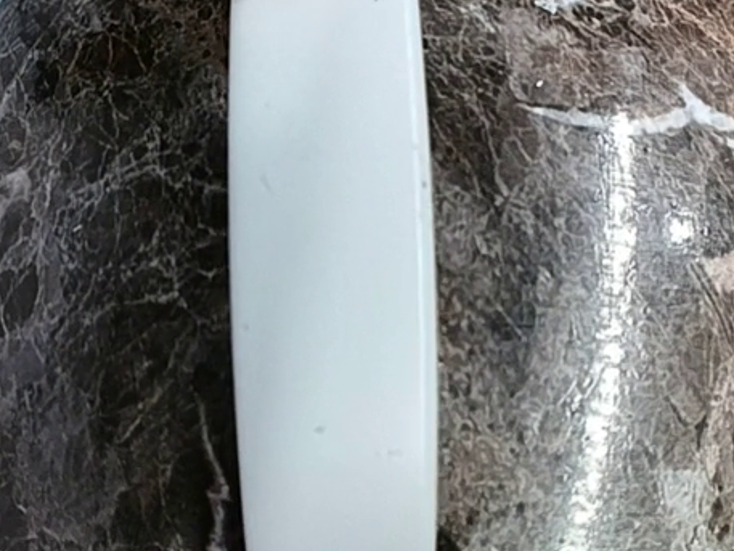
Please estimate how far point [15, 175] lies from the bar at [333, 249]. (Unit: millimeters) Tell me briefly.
Around 96mm, point to point.
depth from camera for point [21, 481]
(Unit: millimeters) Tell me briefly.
About 108mm from the camera.
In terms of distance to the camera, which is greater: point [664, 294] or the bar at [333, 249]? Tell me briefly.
Point [664, 294], it's more distant.
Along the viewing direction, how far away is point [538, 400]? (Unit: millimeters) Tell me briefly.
Roughly 110mm.
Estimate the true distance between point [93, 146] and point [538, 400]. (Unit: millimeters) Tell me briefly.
approx 116mm
